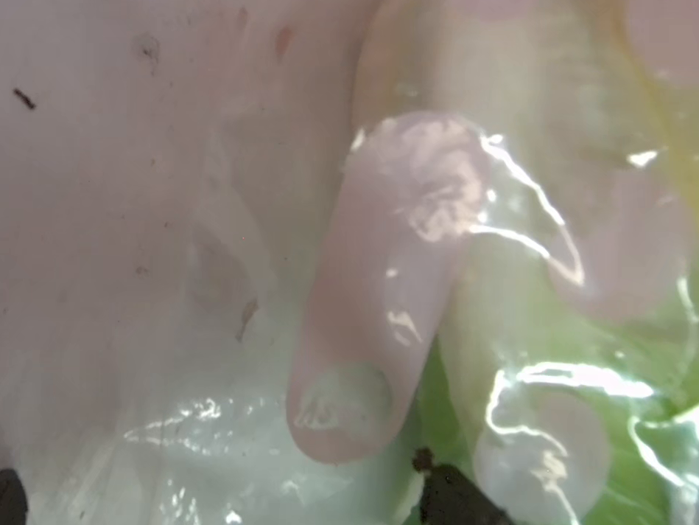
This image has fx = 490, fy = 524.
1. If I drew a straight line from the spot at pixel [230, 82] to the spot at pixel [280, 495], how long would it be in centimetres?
Approximately 10.5 cm
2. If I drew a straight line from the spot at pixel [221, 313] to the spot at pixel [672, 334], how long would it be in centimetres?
Approximately 8.5 cm
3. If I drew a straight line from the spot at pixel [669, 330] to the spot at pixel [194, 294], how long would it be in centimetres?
Approximately 8.9 cm
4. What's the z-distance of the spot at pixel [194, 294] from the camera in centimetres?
Approximately 11.1 cm
